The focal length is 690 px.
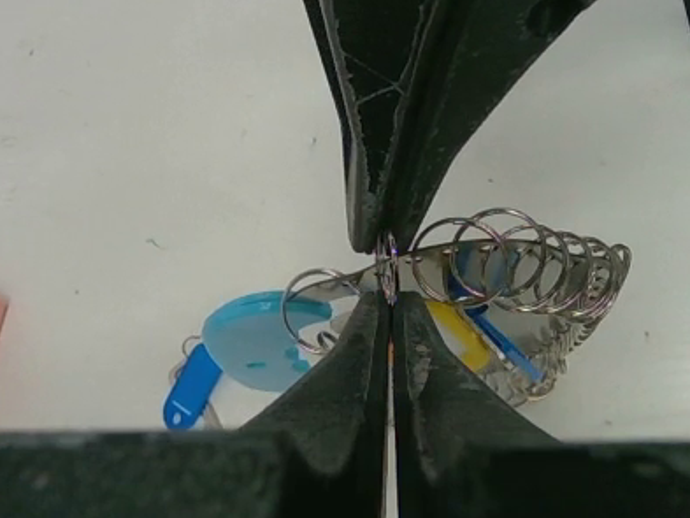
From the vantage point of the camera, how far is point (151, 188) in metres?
0.428

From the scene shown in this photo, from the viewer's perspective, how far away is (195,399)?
355 millimetres

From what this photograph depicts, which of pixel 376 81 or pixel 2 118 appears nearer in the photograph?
pixel 376 81

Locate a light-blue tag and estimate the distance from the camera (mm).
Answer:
(250,330), 191 mm

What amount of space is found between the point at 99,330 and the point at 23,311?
0.064 metres

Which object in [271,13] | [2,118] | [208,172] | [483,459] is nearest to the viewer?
[483,459]

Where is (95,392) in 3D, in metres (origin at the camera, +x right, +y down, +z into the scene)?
(-0.135, 0.072, 0.389)

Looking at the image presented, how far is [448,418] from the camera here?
82 millimetres

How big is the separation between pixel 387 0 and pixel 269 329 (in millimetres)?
115

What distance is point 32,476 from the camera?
0.113 ft

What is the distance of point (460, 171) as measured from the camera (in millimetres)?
344

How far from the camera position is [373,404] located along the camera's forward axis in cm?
8.8

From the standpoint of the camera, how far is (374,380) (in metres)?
0.096

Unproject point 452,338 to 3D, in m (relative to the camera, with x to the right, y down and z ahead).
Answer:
(0.026, 0.019, 0.166)

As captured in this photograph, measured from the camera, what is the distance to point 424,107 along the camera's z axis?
114 mm

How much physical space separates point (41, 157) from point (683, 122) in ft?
1.332

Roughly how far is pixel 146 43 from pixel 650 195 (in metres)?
0.354

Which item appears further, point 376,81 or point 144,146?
point 144,146

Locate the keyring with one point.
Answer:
(524, 276)
